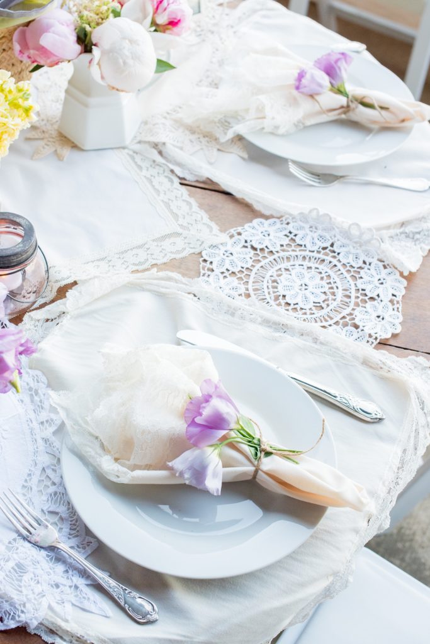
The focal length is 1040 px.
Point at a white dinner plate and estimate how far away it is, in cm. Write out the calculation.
Location: (198, 512)
Edges: (111, 547), (326, 426)
Apparent span = sqrt((326 - 111)^2 + (547 - 426)^2) = 247 px
Physical span: about 23.2 cm
Distance from the camera = focal length * physical span / apparent span = 1040 * 23.2 / 247 = 97.7 cm
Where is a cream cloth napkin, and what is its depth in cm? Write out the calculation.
Location: (157, 427)
Edges: (54, 394), (369, 502)
Apparent span = sqrt((369 - 54)^2 + (502 - 394)^2) = 333 px
Physical span: about 31.7 cm
Distance from the camera = focal length * physical span / apparent span = 1040 * 31.7 / 333 = 99.0 cm
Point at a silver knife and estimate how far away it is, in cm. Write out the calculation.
Location: (307, 385)
Edges: (178, 331), (383, 418)
Apparent span = sqrt((383 - 178)^2 + (418 - 331)^2) = 223 px
Physical span: about 23.8 cm
Distance from the camera = focal length * physical span / apparent span = 1040 * 23.8 / 223 = 111.0 cm
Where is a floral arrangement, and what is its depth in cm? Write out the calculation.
Location: (214, 428)
Edges: (167, 463), (323, 423)
Apparent span = sqrt((323 - 167)^2 + (463 - 423)^2) = 161 px
Physical span: about 14.9 cm
Distance from the camera = focal length * physical span / apparent span = 1040 * 14.9 / 161 = 96.2 cm
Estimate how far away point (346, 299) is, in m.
1.239
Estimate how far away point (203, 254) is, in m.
1.275
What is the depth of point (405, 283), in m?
1.265
